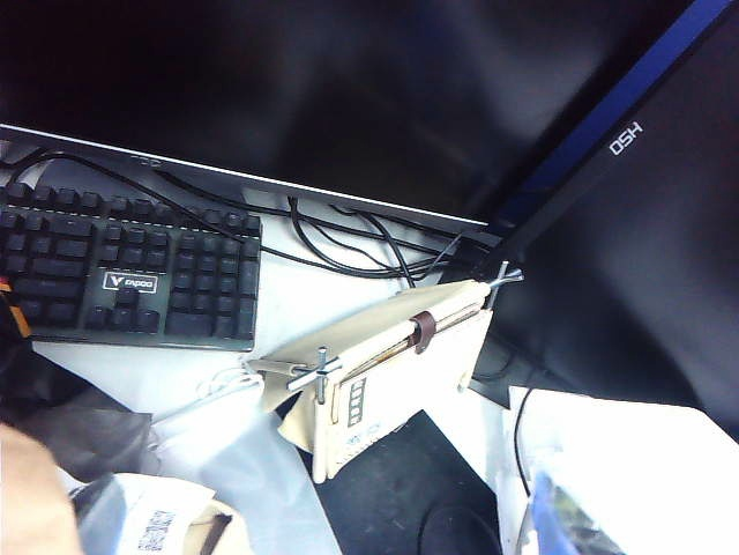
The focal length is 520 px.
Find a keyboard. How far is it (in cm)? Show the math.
Position in the image: (126, 279)
Opposite edges: (124, 343), (131, 198)
Apparent size = √((131 - 124)² + (343 - 198)²) = 145 px
Actual size ≈ 13.7 cm
Depth = focal length × actual size / apparent size = 520 × 13.7 / 145 = 49.1 cm
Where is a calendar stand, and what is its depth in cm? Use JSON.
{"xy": [392, 371], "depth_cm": 43.8}
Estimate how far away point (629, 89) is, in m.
0.359
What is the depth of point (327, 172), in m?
0.440
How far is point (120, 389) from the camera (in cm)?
45.8
